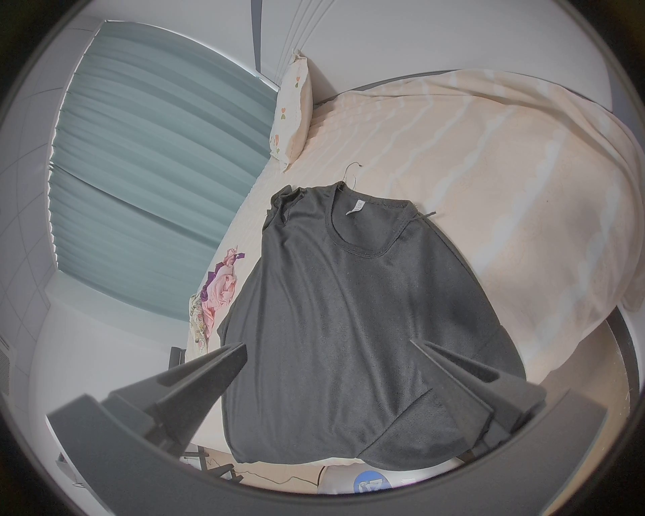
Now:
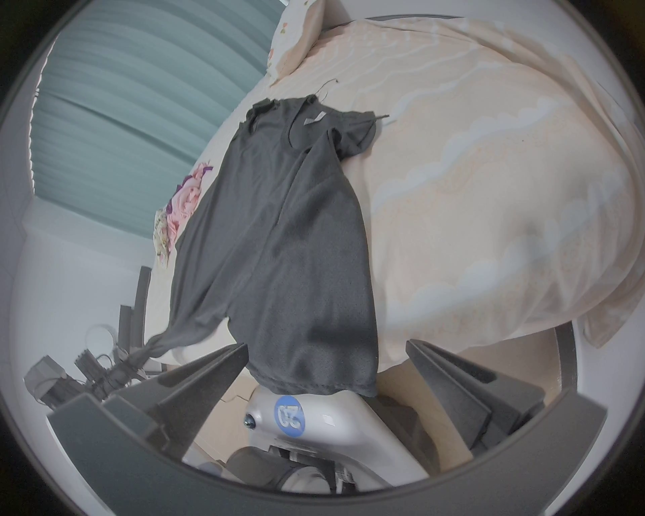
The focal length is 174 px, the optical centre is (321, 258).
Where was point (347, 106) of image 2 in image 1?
[383, 192]
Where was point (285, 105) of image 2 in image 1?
[315, 195]
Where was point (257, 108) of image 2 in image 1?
[283, 197]
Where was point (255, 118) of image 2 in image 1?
[283, 206]
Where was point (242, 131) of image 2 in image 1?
[273, 220]
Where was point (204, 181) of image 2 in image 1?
[238, 268]
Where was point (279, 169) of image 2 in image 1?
[339, 263]
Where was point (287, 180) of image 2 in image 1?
[358, 278]
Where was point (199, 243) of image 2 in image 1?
[254, 335]
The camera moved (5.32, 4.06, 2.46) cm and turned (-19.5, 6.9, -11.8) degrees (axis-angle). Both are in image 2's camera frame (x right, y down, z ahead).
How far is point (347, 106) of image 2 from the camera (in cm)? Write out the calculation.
Same point in image 1: (383, 192)
Lens distortion: too large to triangulate
Depth by eye: about 16.8 cm
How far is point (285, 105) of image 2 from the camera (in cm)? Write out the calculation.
Same point in image 1: (315, 195)
Lens distortion: too large to triangulate
Depth by eye: about 24.5 cm
